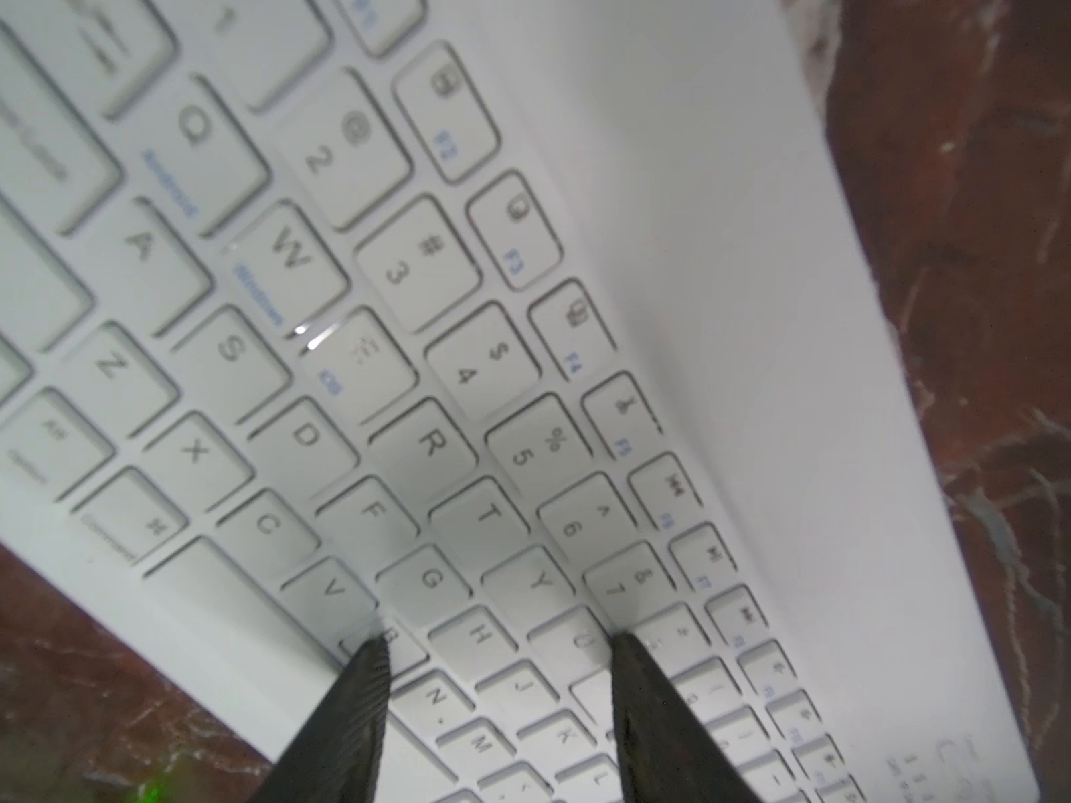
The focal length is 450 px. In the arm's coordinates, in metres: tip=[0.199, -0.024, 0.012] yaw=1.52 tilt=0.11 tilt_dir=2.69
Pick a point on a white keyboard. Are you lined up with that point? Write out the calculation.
White keyboard: at (231, 286)
Where the gripper would land: (496, 654)
Gap right in the picture ≈ -0.040 m
Gap up in the picture ≈ 0.072 m
Picture right, in the arm's axes = (cos(yaw), sin(yaw)) = (cos(1.52), sin(1.52)) = (0.051, 0.999)
Picture up, in the arm's axes = (-sin(yaw), cos(yaw)) = (-0.999, 0.051)
Move = gap right × picture right + gap up × picture up = -0.040 × (0.051, 0.999) + 0.072 × (-0.999, 0.051) = (-0.074, -0.036) m
New position = tip + move = (0.199, -0.024) + (-0.074, -0.036) = (0.125, -0.060) m
Distance to move = √((-0.074)² + (-0.036)²) = 0.082 m
Lined up (within 0.02 m)? 0.082 ≥ 0.02, so no
